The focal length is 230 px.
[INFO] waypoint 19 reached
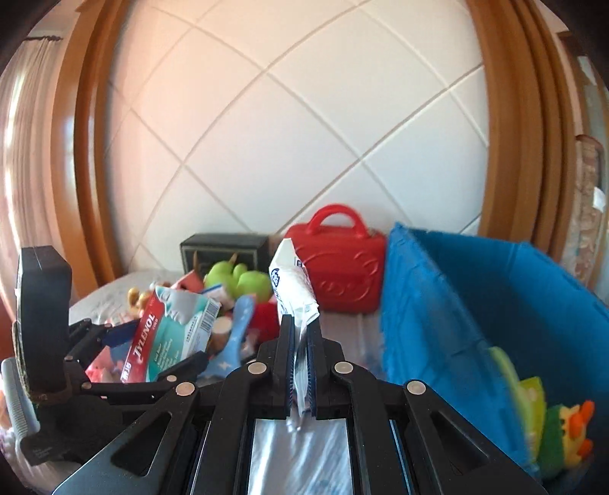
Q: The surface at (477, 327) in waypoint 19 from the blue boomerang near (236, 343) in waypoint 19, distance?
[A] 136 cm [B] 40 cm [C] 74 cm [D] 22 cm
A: B
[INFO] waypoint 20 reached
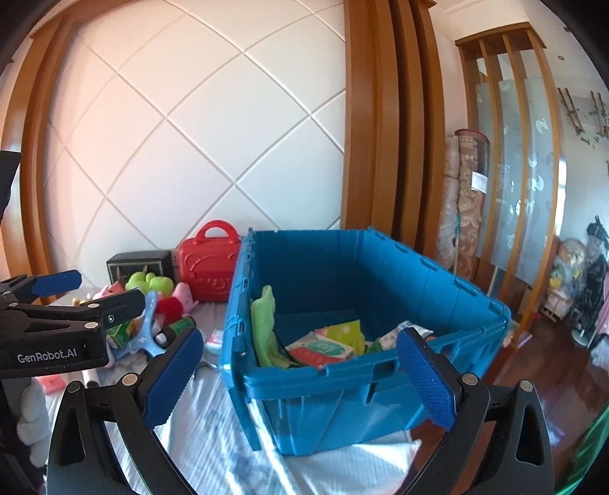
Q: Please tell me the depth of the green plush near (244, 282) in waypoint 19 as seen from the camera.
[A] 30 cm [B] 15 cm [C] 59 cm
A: C
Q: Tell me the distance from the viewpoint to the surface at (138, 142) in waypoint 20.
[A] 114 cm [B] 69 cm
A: B
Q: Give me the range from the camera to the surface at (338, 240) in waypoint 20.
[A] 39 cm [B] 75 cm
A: B
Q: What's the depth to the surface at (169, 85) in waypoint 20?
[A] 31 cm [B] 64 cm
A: B
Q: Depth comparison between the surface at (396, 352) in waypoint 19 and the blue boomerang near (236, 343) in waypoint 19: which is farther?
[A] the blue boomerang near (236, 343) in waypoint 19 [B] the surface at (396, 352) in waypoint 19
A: A
